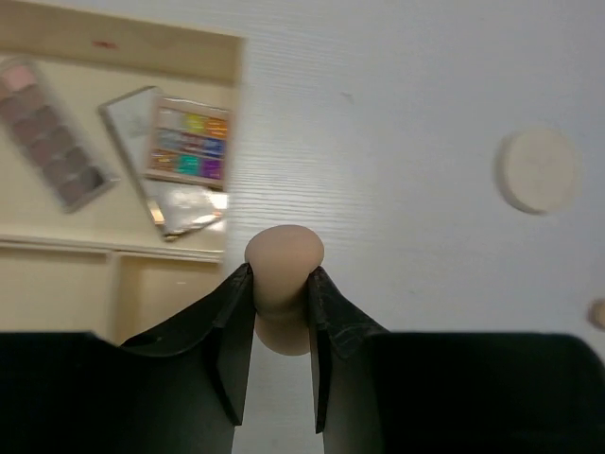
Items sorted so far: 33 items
**Question:** What is the depth value of the pale wooden box at (124, 45)? I need it in centimetres.
**Answer:** 29.2 centimetres

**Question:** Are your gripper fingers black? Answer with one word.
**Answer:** Yes

**Question:** Tell me how far into the scene pixel (434, 326) sits, measured from the camera. I need it in centimetres.
**Answer:** 36.0 centimetres

**Question:** The sponge at (284, 257) — depth? I need it in centimetres.
**Answer:** 13.0 centimetres

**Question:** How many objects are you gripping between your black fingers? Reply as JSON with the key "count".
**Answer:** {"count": 1}

**Question:** Does the round white disc at (539, 169) lie beyond 20 centimetres of the camera? Yes or no?
**Answer:** yes

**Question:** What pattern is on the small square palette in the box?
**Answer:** Grid of multicoloured squares

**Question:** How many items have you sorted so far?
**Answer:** I have sorted 33 items so far.

